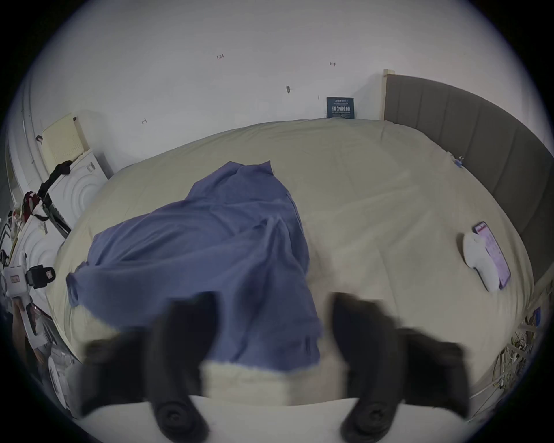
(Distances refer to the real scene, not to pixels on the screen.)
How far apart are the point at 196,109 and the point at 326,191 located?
96.0 cm

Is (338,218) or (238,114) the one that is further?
(238,114)

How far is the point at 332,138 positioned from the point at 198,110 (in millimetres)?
817

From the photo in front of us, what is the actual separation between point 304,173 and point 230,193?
17.4 cm

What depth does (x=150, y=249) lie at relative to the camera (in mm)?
265

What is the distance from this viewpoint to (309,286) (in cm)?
19.6

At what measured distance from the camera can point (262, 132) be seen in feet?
2.132

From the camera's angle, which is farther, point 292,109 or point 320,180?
point 292,109

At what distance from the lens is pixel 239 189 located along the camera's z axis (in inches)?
12.47

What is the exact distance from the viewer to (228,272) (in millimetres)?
201

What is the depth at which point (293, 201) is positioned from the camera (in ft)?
0.956

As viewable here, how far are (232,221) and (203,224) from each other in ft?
0.218

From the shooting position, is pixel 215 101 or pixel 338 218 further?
pixel 215 101

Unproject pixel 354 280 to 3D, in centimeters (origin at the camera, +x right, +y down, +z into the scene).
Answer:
(10.1, 7.7, 19.1)

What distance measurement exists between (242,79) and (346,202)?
2.964 feet

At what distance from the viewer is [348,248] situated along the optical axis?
224mm

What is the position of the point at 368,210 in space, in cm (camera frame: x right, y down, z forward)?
(16.3, -2.1, 26.4)

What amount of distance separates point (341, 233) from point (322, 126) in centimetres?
58.3

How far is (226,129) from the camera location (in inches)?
34.65

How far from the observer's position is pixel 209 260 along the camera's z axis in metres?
0.223

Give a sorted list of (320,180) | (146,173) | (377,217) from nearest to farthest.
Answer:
(377,217) → (320,180) → (146,173)

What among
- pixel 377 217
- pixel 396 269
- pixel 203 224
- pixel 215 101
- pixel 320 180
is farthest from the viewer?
pixel 215 101

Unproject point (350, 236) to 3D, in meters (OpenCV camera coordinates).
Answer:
(0.113, 0.022, 0.237)
